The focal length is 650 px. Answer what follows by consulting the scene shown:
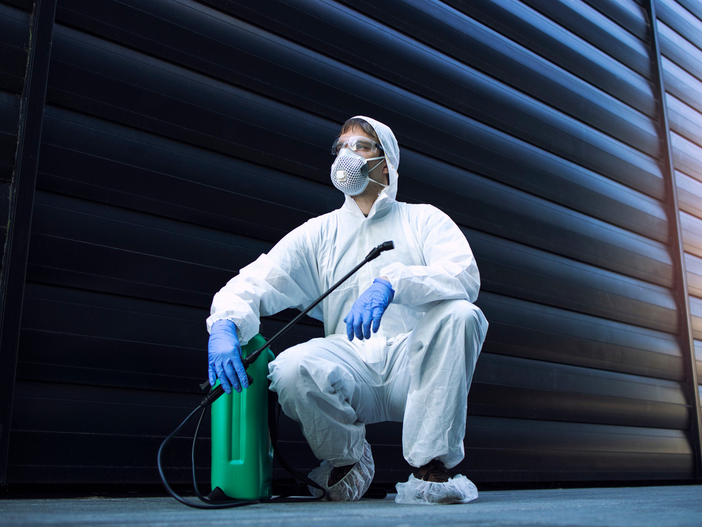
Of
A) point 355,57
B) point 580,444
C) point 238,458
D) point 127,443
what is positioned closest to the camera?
point 238,458

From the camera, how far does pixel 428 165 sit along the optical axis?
3.23m

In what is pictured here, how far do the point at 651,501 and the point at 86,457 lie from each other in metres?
1.71

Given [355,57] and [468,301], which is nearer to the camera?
[468,301]

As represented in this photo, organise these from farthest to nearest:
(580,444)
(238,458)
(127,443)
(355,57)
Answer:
1. (580,444)
2. (355,57)
3. (127,443)
4. (238,458)

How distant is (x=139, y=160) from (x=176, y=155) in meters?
0.14

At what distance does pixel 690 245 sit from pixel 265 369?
390 centimetres

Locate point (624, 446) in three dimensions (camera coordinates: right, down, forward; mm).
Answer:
(1640, 1098, 3837)

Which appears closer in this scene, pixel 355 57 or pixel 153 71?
pixel 153 71

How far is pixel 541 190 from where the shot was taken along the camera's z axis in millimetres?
3787

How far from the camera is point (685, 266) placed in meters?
4.54

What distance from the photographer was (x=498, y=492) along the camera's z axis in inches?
108

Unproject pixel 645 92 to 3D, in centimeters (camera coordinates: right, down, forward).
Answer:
(215, -125, 468)

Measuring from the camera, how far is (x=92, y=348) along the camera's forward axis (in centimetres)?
213

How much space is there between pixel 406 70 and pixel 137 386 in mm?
1971

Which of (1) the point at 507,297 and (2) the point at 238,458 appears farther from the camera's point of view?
(1) the point at 507,297

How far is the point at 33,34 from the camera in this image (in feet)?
7.14

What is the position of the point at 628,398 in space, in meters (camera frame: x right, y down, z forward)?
(1.72, 0.83, 3.95)

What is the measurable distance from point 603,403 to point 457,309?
2.35 meters

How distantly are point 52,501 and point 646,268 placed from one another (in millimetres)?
3847

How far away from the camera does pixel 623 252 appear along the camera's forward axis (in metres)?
4.20

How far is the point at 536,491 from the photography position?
114 inches

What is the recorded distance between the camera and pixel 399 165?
3137mm
